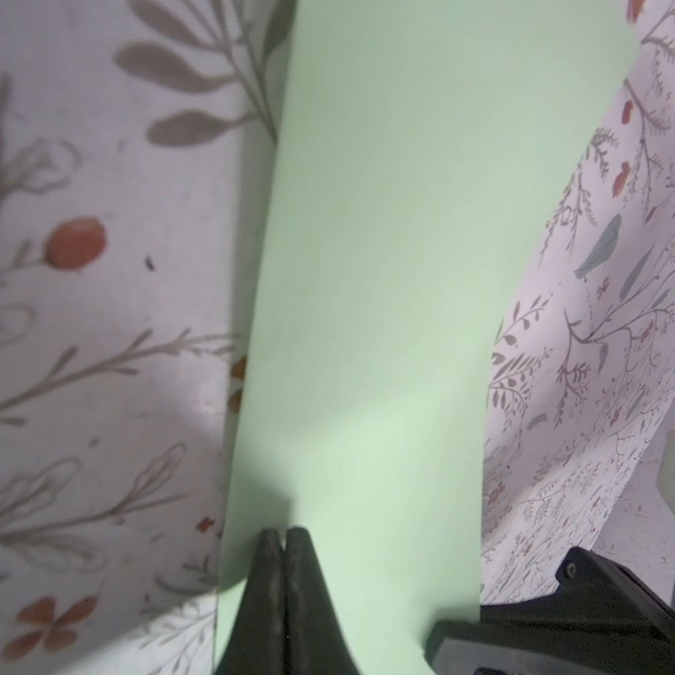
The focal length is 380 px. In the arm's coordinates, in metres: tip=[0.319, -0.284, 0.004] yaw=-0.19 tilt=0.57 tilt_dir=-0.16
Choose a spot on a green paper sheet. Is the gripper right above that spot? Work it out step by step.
Green paper sheet: pixel (448, 102)
Where the gripper would land: (274, 538)
Error right in the picture ≈ 0.041 m
Error up in the picture ≈ 0.092 m
Picture right, in the arm's axes = (cos(yaw), sin(yaw)) = (cos(-0.19), sin(-0.19)) = (0.982, -0.189)
Picture up, in the arm's axes = (-sin(yaw), cos(yaw)) = (0.189, 0.982)
Move = error right · picture right + error up · picture up = 0.041 · (0.982, -0.189) + 0.092 · (0.189, 0.982) = (0.058, 0.083) m
New position = tip + move = (0.319, -0.284) + (0.058, 0.083) = (0.377, -0.201) m
Distance to move = √(0.058² + 0.083²) = 0.101 m
Lined up (within 0.02 m)? 0.101 ≥ 0.02, so no
